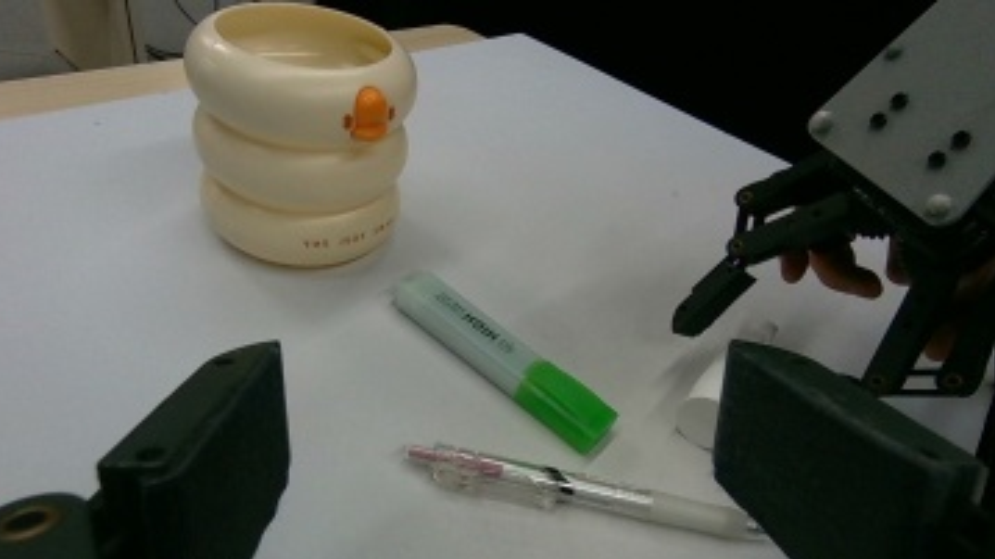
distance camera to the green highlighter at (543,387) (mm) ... 259
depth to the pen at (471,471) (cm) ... 23.0
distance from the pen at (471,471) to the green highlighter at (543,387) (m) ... 0.052
